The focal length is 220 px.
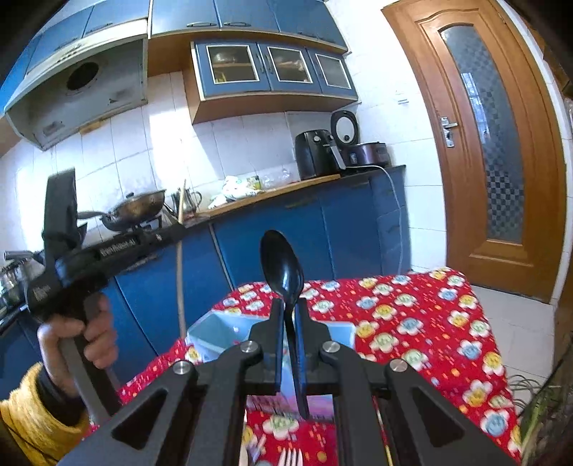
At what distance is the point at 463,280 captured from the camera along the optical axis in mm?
338

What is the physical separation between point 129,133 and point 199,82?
490 mm

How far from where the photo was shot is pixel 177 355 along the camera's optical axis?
1.185ft

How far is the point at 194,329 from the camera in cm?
25.0

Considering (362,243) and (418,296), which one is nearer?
(418,296)

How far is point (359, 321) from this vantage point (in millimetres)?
346

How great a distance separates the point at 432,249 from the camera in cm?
127.1

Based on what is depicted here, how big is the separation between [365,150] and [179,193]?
3.554ft

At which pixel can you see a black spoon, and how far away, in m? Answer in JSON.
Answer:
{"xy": [281, 269], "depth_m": 0.129}

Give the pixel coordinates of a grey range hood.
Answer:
(82, 97)

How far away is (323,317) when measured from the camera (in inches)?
15.25

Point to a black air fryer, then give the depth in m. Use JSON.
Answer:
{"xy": [315, 154], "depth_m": 1.109}

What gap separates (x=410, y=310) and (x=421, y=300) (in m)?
0.03

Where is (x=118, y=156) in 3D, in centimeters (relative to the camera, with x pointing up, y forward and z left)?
(50.1, 84.2, 91.1)

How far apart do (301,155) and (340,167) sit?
256mm

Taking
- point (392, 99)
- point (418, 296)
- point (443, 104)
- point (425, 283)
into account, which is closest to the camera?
point (418, 296)

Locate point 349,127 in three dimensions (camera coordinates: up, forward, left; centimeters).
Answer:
(86.8, 134.6, -44.5)

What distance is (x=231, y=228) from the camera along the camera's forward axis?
0.74 metres

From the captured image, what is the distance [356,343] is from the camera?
29.8cm

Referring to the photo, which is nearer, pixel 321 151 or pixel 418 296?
pixel 418 296
